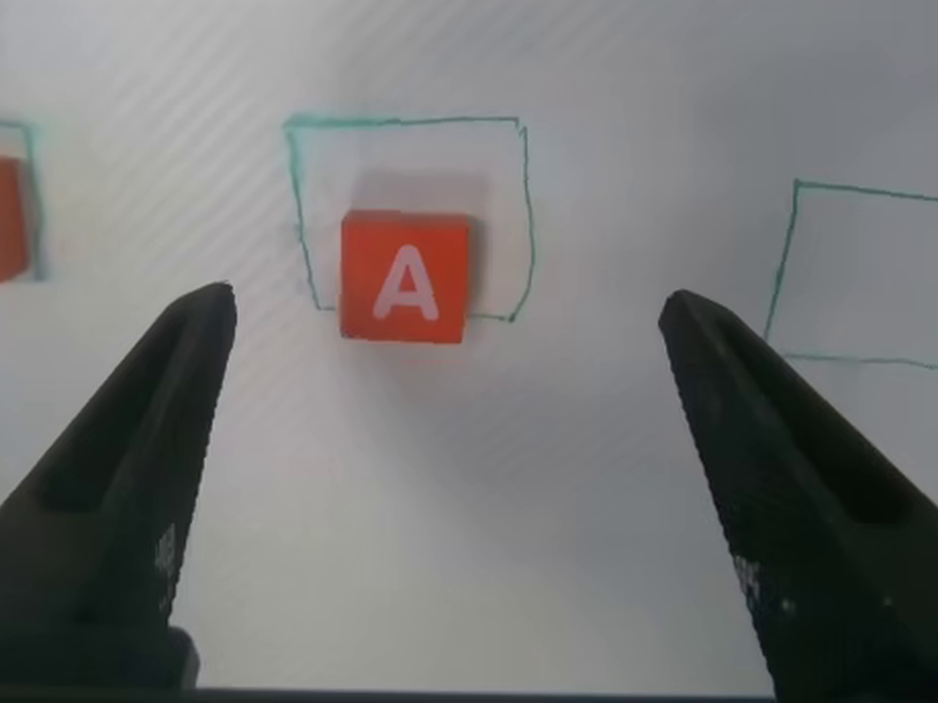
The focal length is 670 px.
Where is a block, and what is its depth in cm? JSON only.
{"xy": [405, 274], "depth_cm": 15.6}
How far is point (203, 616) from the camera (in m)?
0.216
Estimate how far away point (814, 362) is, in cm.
17.5
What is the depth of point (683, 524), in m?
0.194
